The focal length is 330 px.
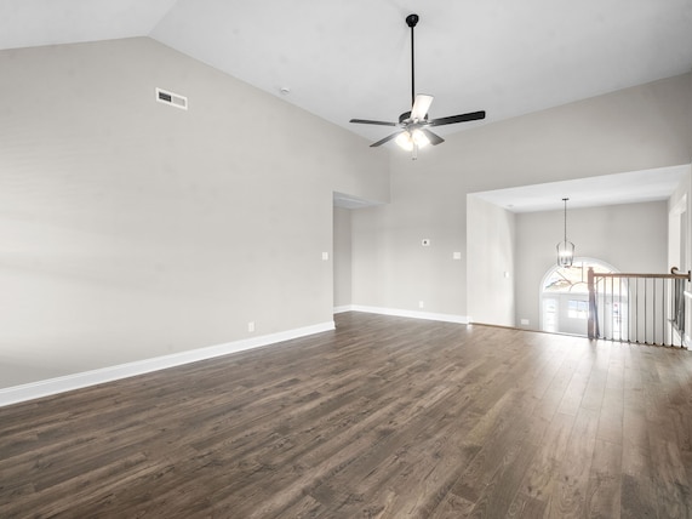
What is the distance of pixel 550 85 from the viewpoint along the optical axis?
15.9 feet

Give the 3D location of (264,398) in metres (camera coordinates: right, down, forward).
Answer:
(-0.74, 1.26, 2.97)

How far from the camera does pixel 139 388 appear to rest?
3.13 metres

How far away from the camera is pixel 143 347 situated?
3.56m

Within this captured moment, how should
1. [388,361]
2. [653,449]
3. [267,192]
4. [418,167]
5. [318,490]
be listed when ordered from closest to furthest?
[318,490], [653,449], [388,361], [267,192], [418,167]

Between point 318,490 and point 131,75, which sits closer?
point 318,490

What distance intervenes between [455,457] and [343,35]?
4.07 m

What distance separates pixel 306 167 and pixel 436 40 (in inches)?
101

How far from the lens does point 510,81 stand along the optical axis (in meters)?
4.74

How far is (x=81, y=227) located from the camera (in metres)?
3.14

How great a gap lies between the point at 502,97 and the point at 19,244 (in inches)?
245

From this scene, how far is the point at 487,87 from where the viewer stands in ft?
16.0

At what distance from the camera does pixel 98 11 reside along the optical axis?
2903 mm

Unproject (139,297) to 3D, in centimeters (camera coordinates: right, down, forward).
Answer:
(-227, 42, 353)

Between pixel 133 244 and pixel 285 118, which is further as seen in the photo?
pixel 285 118

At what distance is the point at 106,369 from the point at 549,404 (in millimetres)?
4200

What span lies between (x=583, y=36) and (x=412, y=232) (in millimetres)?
4037

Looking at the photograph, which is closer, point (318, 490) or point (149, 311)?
point (318, 490)

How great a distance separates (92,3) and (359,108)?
11.9ft

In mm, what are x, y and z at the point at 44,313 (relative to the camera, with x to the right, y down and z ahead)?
(-2782, 497, 2911)

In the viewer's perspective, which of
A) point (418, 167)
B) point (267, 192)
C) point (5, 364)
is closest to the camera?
point (5, 364)

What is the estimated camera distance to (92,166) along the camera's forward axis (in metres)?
3.22

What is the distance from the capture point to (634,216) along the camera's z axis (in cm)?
843
